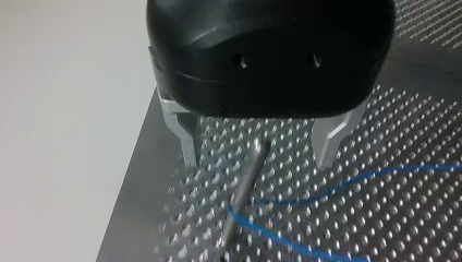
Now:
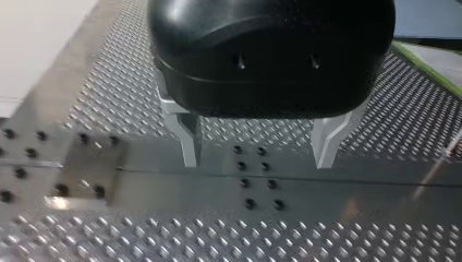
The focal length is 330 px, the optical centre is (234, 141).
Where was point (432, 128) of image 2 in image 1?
out of view
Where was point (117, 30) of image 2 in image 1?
out of view
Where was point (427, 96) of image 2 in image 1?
out of view
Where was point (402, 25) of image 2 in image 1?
out of view
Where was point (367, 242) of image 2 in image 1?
[418, 105]
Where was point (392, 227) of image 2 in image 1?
[440, 100]
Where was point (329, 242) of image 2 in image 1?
[391, 99]
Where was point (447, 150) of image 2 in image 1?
out of view
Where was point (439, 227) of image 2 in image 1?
out of view
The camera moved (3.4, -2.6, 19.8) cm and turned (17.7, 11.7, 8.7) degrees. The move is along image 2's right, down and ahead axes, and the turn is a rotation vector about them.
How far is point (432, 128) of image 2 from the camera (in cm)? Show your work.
Match in image 1: out of view, so can't triangulate
Estimated depth ≈ 56.3 cm
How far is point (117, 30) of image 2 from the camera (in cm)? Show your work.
Match in image 1: out of view, so can't triangulate
Estimated depth ≈ 65.7 cm
